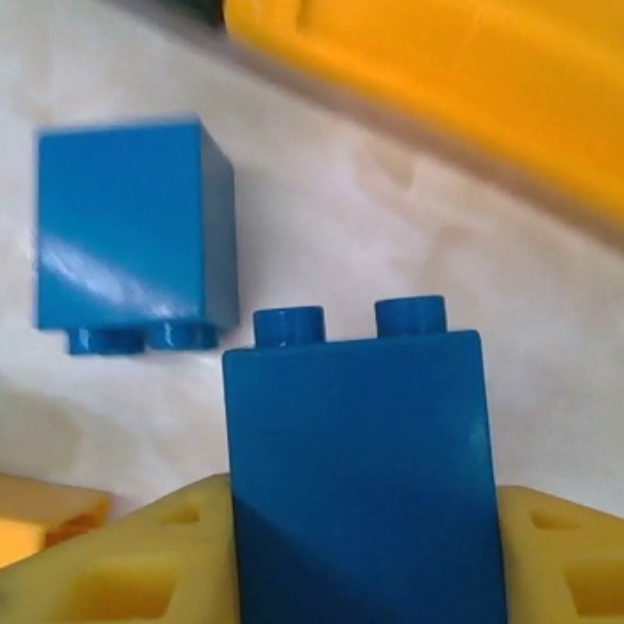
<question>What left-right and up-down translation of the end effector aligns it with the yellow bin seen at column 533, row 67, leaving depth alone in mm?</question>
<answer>29 mm right / 51 mm up</answer>
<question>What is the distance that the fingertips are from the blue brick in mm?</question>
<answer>about 10 mm</answer>
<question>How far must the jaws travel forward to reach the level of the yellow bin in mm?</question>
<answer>about 50 mm</answer>
